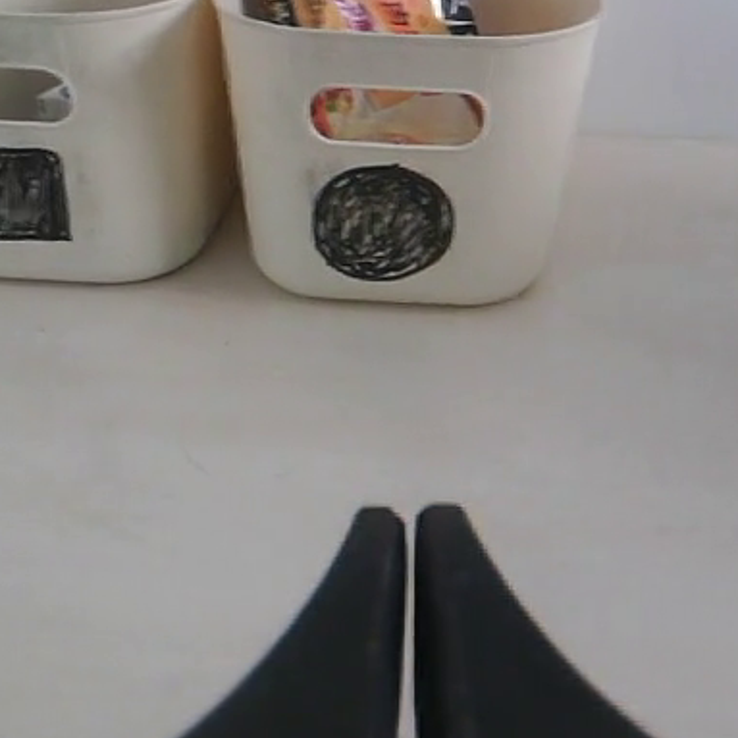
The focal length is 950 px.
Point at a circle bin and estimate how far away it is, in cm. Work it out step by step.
Location: (382, 220)
Opposite edges: (232, 99), (577, 111)
Apparent size = sqrt((577 - 232)^2 + (111 - 99)^2) = 345 px
True size: about 16.0 cm
Distance from the camera = focal length * true size / apparent size = 950 * 16.0 / 345 = 44.1 cm
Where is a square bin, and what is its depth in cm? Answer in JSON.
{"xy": [12, 193], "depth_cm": 46.5}
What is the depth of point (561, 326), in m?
0.48
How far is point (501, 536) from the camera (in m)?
0.36
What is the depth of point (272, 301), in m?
0.49
